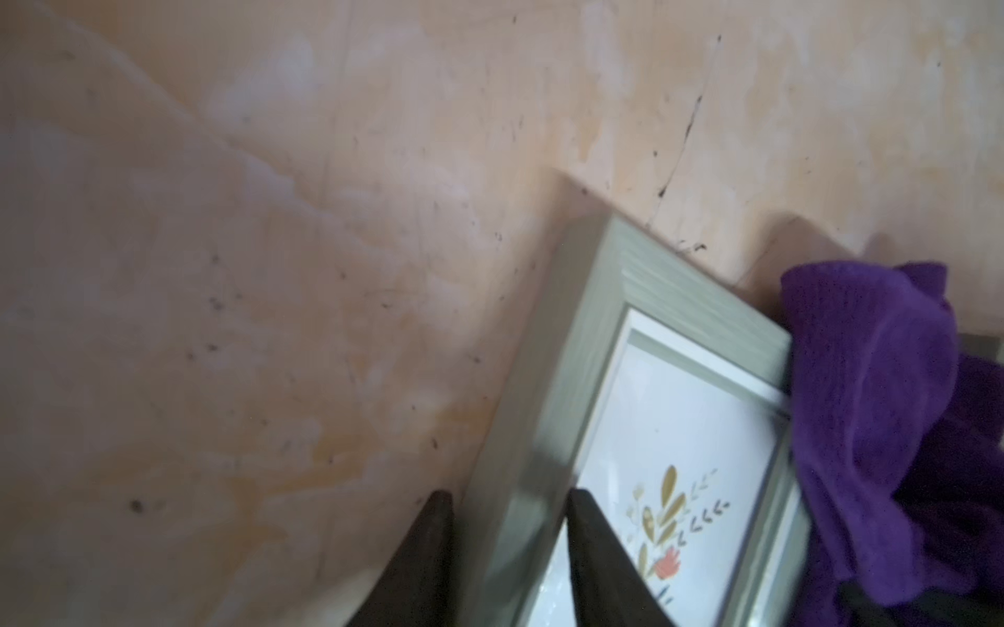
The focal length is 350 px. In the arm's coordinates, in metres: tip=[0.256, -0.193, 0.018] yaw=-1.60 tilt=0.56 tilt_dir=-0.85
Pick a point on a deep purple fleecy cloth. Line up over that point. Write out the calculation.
Deep purple fleecy cloth: pixel (897, 406)
Spot straight below the gripper: (505, 508)
Gap right in the picture ≈ 0.142 m
Gap up in the picture ≈ 0.015 m
Picture right, in the arm's axes = (cos(yaw), sin(yaw)) = (cos(-1.60), sin(-1.60)) = (-0.029, -1.000)
Picture up, in the arm's axes = (-sin(yaw), cos(yaw)) = (1.000, -0.029)
Move = gap right × picture right + gap up × picture up = 0.142 × (-0.029, -1.000) + 0.015 × (1.000, -0.029) = (0.011, -0.142) m
Target = tip + move = (0.256, -0.193) + (0.011, -0.142) = (0.267, -0.335) m
Distance to move = √(0.011² + (-0.142)²) = 0.142 m
Lined up already (within 0.02 m)? 0.142 ≥ 0.02, so no
